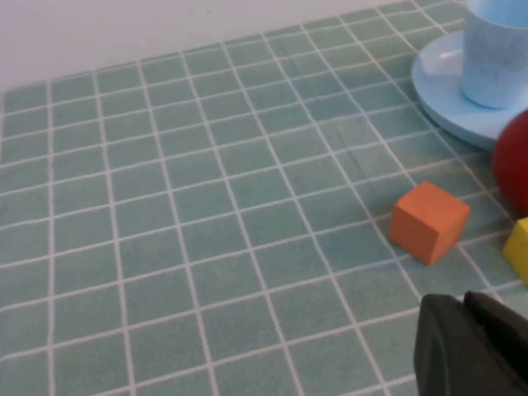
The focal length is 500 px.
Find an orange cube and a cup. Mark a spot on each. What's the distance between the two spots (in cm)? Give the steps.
Orange cube: pixel (430, 218), depth ~ 33.8 cm
Cup: pixel (496, 36), depth ~ 40.6 cm
Gap in the image plane ~ 16.2 cm
Depth gap = 40.6 - 33.8 = 6.8 cm
Total distance = sqrt(gap in the image plane**2 + depth gap**2) = sqrt(16.2**2 + 6.8**2) = 17.6 cm
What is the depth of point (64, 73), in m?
0.553
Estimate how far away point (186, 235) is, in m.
0.390
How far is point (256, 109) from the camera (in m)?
0.493
